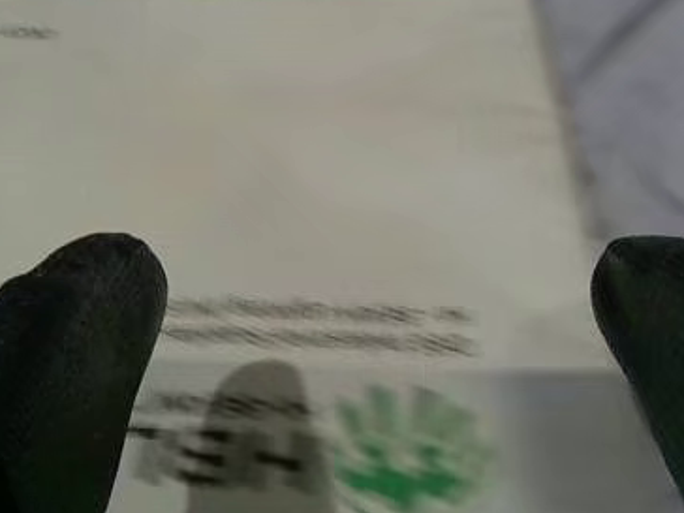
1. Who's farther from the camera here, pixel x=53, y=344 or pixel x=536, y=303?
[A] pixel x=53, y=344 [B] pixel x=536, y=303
[B] pixel x=536, y=303
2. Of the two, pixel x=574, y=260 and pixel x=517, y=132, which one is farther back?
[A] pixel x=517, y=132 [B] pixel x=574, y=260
[A] pixel x=517, y=132
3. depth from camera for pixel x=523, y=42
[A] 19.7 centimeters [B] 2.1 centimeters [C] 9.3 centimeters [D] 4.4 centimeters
[A] 19.7 centimeters
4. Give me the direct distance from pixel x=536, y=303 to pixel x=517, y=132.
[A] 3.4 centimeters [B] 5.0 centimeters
[B] 5.0 centimeters
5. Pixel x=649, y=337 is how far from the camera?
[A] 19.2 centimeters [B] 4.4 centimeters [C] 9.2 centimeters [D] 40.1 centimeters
[C] 9.2 centimeters
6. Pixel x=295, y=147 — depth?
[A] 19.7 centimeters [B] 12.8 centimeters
[A] 19.7 centimeters
